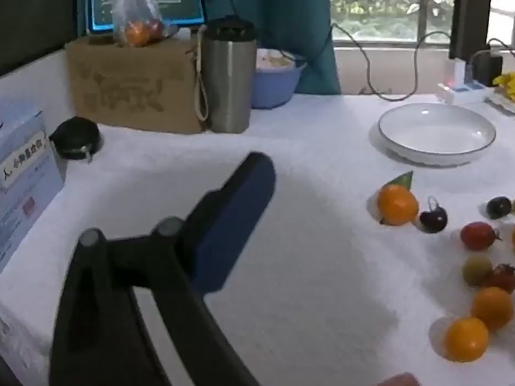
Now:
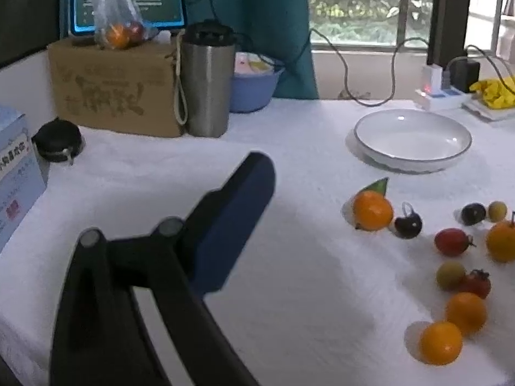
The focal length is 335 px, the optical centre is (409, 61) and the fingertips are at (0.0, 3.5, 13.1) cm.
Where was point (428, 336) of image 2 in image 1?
[454, 332]
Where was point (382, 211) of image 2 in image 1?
[407, 205]
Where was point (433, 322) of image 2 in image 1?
[459, 318]
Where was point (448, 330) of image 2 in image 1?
[474, 325]
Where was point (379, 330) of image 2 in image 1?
[402, 325]
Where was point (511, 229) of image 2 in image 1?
out of view
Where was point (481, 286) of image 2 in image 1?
[507, 281]
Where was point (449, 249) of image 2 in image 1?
[475, 243]
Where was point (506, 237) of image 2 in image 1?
out of view
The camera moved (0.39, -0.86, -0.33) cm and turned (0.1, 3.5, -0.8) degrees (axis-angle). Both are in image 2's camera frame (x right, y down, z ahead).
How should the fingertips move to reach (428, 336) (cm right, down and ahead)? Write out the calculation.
In image 1: (454, 332)
Lens distortion: too large to triangulate
Estimated depth ≈ 17.3 cm
Right of the camera ≈ 1.3 cm
Down from the camera ≈ 19.0 cm
Offset = (right, down, depth) − fingertips = (1.3, 19.0, 17.3) − (0.0, 3.5, 13.1) = (1.3, 15.5, 4.2) cm
Between the fingers? no
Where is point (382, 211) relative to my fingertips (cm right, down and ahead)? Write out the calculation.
In image 1: (407, 205)
Lens distortion: too large to triangulate
Estimated depth ≈ 31.3 cm
Right of the camera ≈ -2.7 cm
Down from the camera ≈ 15.0 cm
Offset = (right, down, depth) − fingertips = (-2.7, 15.0, 31.3) − (0.0, 3.5, 13.1) = (-2.7, 11.5, 18.2) cm
Between the fingers? no
